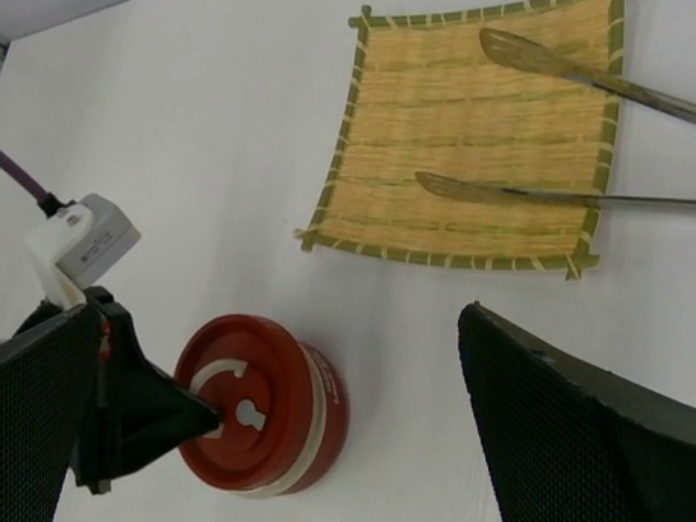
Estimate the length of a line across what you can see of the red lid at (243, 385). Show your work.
Actual size ~ 11.0 cm
Edge pixels: (238, 316), (251, 487)
Size in pixels = sqrt((251 - 238)**2 + (487 - 316)**2) = 171 px
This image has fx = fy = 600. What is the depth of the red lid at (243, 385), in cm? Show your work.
Distance from the camera = focal length * actual size / size in pixels = 600 * 11.0 / 171 = 38.6 cm
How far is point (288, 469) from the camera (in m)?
0.385
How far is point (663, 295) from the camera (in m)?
0.345
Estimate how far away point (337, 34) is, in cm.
55.9
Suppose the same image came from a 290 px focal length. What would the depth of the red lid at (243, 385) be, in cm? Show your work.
Distance from the camera = focal length * actual size / size in pixels = 290 * 11.0 / 171 = 18.7 cm
